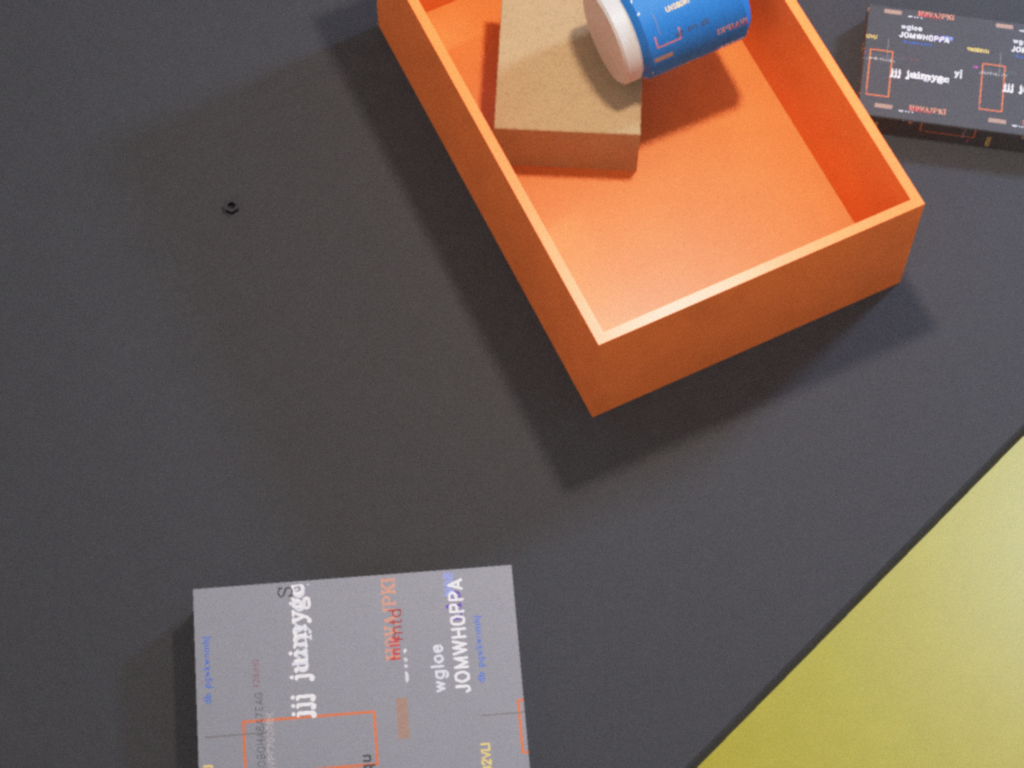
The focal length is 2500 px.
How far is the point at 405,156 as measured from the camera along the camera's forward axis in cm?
193.4

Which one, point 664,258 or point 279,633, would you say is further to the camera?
point 664,258

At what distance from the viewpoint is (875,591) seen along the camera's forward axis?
109.32 inches

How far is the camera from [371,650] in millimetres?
1729

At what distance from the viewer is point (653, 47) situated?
1836 mm

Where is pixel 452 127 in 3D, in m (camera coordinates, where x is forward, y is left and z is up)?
(1.885, 0.045, 0.193)

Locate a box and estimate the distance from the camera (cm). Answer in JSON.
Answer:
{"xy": [561, 92], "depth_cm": 189.3}

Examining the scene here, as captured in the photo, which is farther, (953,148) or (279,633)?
(953,148)

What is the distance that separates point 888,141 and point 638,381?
30.0 centimetres

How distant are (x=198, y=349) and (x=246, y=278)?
68mm

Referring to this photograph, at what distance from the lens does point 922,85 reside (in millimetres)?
1939

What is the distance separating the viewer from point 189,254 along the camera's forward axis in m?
1.896

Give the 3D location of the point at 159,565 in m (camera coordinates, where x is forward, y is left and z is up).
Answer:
(1.787, 0.252, -0.130)

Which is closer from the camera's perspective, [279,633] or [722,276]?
[279,633]

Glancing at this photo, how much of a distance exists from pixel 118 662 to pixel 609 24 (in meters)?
0.581

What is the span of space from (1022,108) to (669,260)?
11.89 inches

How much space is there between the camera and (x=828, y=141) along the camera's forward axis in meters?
1.889

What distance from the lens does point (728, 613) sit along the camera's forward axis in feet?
5.822
